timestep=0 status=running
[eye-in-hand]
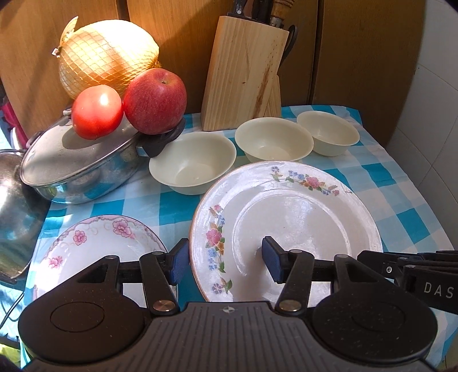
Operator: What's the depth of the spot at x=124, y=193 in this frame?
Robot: 289 mm.
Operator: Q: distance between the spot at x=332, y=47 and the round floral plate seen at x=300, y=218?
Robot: 410 mm.
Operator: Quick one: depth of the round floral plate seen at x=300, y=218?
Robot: 174 mm.
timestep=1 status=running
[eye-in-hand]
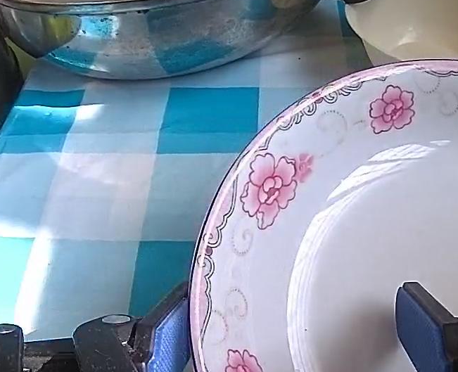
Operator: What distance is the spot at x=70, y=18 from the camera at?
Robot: 252 mm.
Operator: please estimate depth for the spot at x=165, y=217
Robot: 253 mm.
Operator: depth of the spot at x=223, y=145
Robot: 281 mm.
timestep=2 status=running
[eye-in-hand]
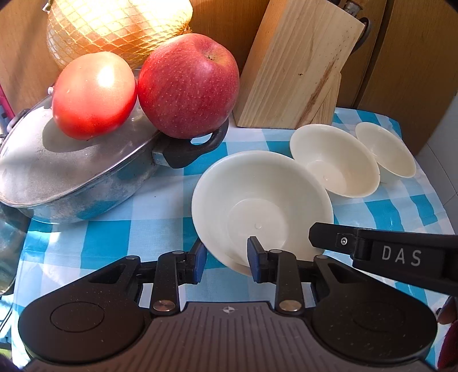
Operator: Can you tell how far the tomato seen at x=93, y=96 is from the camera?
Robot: 106 mm.
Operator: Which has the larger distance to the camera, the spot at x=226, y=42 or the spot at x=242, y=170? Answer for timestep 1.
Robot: The spot at x=226, y=42.
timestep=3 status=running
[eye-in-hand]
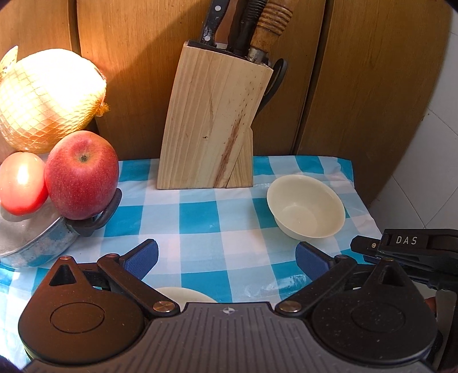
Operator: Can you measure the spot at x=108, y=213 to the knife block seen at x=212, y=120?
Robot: 164 mm.
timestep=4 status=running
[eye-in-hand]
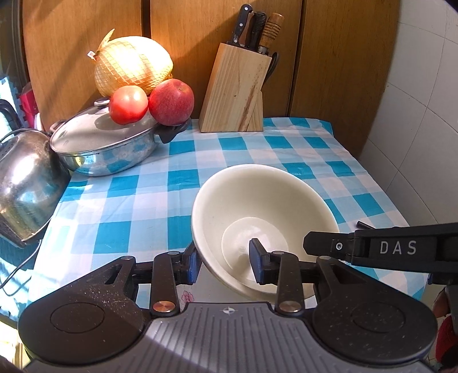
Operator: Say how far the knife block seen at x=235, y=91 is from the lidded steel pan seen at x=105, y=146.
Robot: 295 mm.
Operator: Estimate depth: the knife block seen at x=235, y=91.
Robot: 437 mm.
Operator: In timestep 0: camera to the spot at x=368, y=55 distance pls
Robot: 351 mm.
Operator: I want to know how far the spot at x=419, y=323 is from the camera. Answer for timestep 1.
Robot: 121 mm.
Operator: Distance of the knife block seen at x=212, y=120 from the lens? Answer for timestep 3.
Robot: 257 mm.
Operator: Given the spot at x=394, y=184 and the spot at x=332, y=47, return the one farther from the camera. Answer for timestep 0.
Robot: The spot at x=332, y=47.
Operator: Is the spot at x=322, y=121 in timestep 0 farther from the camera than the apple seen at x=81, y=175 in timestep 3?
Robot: Yep.
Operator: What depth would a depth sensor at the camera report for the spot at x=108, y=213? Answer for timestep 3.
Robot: 196 mm.
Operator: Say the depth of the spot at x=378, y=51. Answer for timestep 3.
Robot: 245 mm.
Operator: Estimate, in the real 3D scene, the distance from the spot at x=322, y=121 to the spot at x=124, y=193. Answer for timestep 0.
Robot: 362 mm.
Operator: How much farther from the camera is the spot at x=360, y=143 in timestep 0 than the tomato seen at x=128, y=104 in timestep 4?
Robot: 78 mm.
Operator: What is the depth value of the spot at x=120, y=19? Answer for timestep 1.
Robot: 249 mm.
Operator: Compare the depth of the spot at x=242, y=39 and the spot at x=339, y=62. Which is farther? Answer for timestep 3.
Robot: The spot at x=339, y=62.
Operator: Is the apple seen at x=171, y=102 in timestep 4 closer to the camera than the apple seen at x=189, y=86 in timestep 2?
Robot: Nope.
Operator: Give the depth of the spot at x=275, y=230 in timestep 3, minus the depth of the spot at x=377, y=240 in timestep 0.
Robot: 142 mm.
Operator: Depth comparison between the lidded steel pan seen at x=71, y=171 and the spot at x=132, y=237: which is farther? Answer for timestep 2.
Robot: The spot at x=132, y=237.
